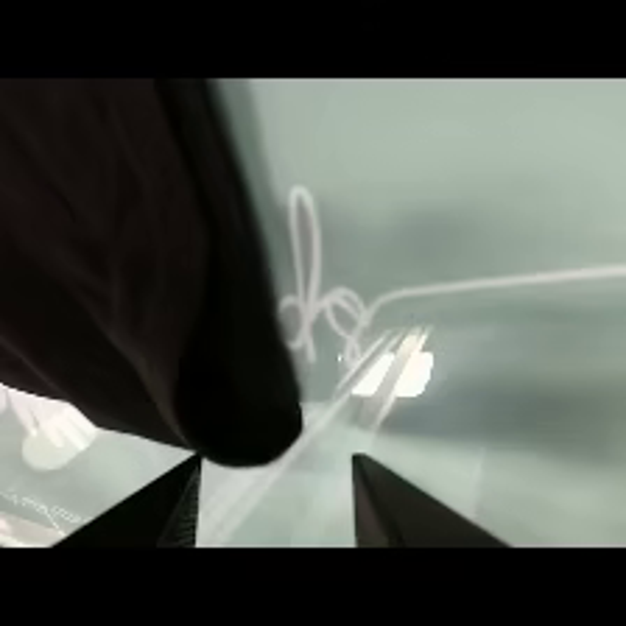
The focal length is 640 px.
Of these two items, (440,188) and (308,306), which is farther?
(308,306)

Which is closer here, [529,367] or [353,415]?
[529,367]

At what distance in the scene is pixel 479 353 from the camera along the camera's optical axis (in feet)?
0.501

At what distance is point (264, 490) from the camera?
0.814 feet

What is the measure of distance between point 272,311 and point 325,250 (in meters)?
0.031

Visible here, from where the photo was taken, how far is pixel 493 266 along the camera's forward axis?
13.8 cm

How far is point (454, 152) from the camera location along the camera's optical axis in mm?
129

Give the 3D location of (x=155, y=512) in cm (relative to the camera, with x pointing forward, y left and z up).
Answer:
(14.8, 2.7, -3.8)

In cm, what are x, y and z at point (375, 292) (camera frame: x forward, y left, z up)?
(16.1, -2.6, 1.4)

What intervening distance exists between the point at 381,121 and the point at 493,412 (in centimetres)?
7.6

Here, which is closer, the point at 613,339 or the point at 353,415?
the point at 613,339

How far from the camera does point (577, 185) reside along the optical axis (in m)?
0.119

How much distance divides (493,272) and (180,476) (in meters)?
0.095

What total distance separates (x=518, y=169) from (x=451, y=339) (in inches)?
1.79

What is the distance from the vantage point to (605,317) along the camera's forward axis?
130 mm

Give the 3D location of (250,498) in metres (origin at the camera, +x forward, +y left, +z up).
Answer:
(0.258, 0.009, -0.061)

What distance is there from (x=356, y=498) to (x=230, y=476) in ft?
0.266

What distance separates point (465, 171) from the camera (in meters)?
0.130

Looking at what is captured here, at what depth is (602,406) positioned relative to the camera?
0.463 feet

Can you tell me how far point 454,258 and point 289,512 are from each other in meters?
0.138

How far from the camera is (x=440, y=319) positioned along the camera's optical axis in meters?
0.154
